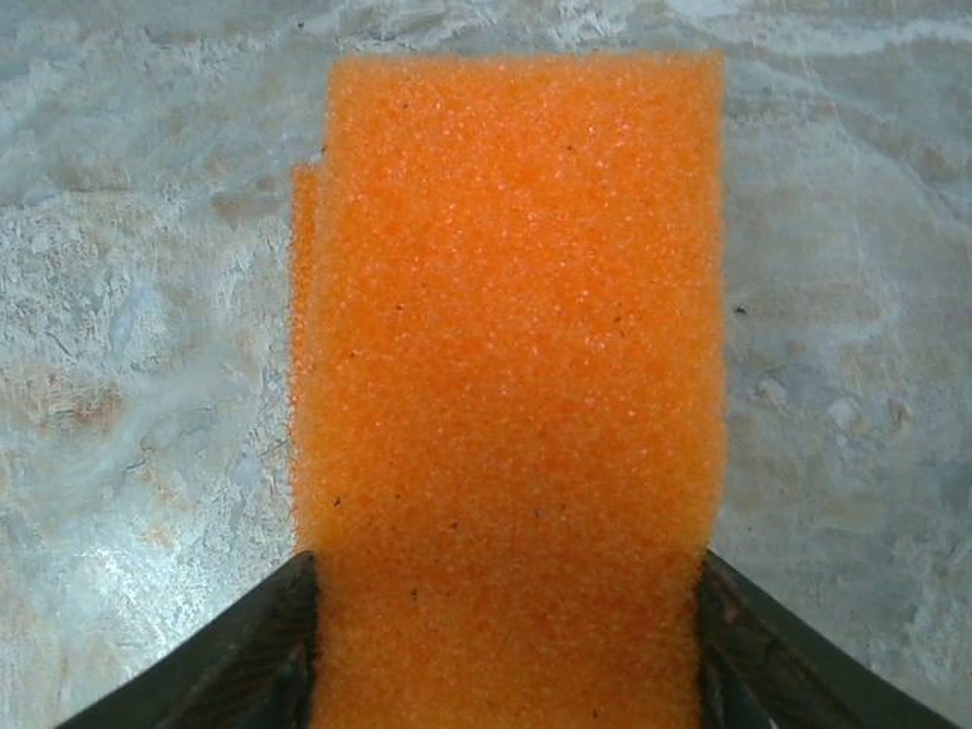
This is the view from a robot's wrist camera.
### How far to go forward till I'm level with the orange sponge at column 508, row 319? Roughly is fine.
Approximately 2 cm

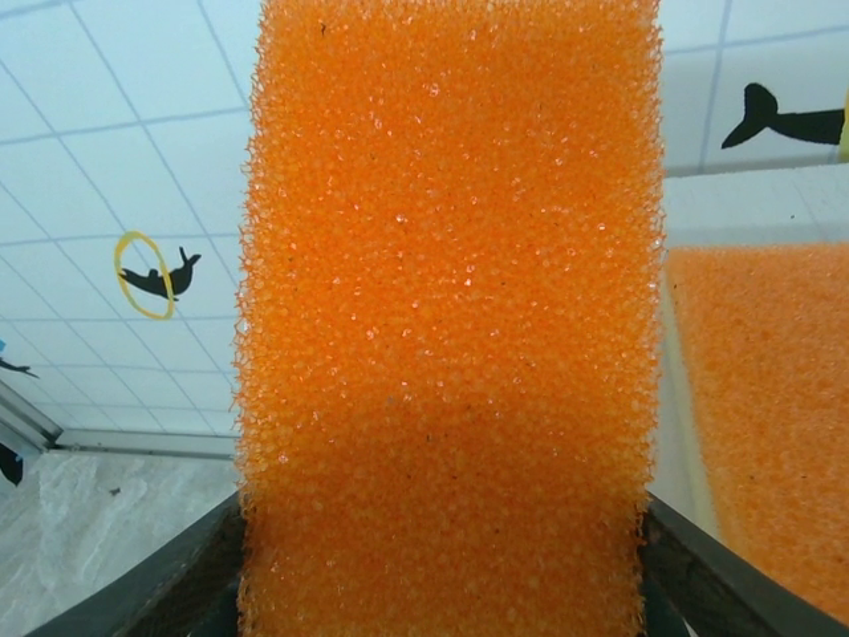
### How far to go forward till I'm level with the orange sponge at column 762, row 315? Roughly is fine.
Approximately 5 cm

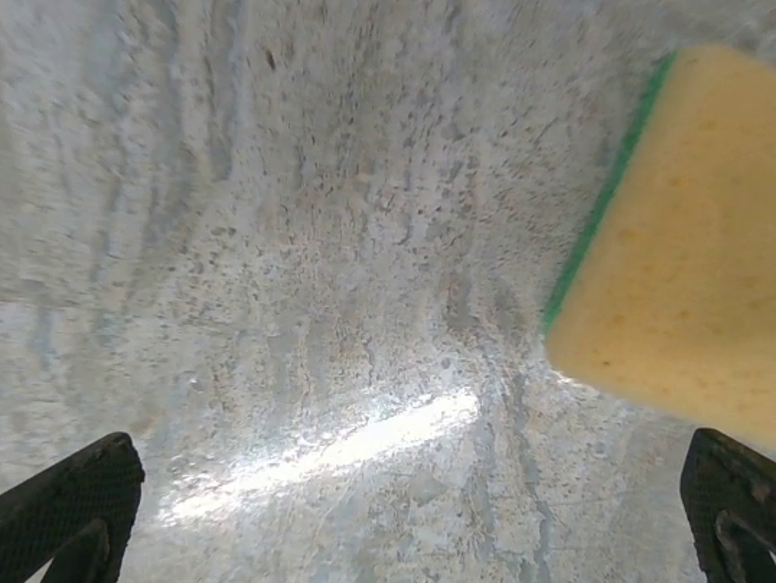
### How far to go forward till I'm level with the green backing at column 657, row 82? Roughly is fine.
Approximately 6 cm

